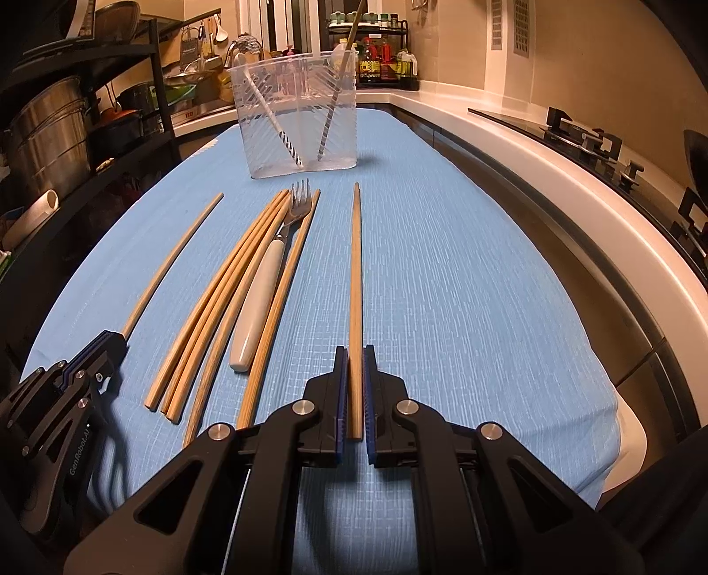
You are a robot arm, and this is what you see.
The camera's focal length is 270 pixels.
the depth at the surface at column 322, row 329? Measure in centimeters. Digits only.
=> 14.4
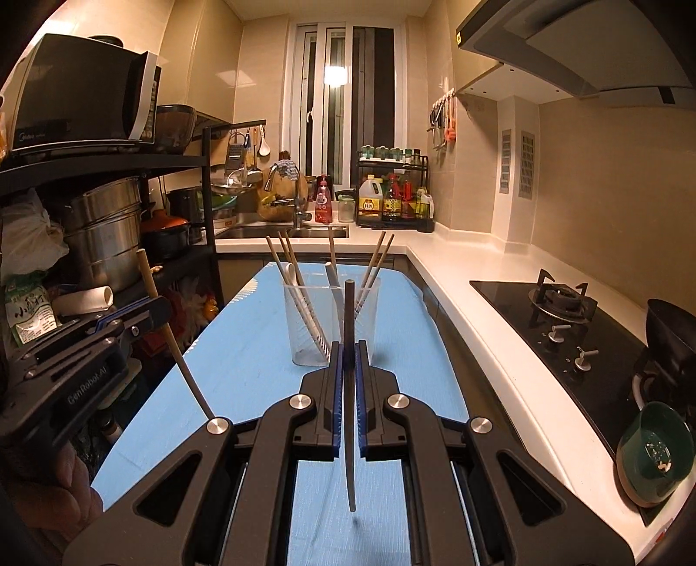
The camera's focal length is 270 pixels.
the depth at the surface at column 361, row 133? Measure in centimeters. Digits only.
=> 145.2
